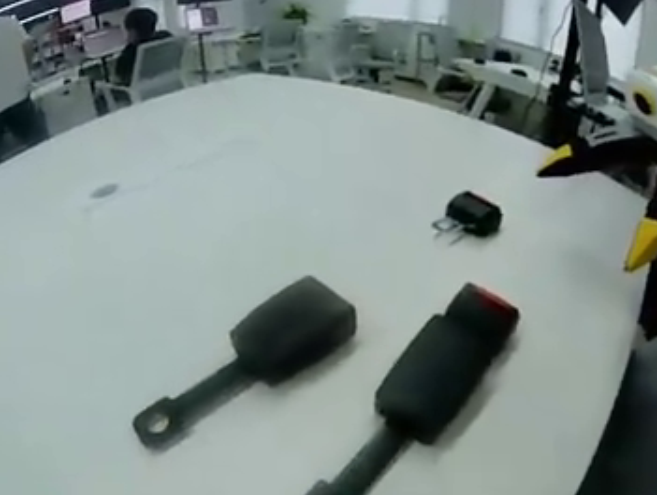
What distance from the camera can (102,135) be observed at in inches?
25.30

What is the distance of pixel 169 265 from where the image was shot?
0.326 m

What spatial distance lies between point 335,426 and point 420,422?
4.8 cm

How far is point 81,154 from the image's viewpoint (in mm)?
566

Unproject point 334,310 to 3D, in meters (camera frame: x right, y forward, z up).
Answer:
(0.004, 0.257, -0.041)

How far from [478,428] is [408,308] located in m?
0.108

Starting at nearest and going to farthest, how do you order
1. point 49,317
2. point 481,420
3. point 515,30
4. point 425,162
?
1. point 481,420
2. point 49,317
3. point 425,162
4. point 515,30

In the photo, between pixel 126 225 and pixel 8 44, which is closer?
pixel 126 225

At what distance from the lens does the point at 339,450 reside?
0.197m

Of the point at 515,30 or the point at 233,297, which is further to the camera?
the point at 515,30

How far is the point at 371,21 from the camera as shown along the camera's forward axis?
3500mm

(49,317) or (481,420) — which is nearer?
(481,420)

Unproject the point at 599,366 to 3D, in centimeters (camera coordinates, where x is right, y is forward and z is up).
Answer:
(22.4, 25.8, -8.2)

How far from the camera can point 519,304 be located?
30.9 cm

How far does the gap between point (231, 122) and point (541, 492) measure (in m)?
0.658

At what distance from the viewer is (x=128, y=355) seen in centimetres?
24.1

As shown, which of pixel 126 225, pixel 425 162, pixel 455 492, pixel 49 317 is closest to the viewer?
pixel 455 492

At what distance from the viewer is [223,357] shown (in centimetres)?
24.9

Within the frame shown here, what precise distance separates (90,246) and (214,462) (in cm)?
27.1

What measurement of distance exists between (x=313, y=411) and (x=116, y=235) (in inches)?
10.86

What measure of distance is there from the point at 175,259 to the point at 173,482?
20.6 cm

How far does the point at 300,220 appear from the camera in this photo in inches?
15.28

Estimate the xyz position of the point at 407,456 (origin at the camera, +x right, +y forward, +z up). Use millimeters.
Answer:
(46, 195, -113)
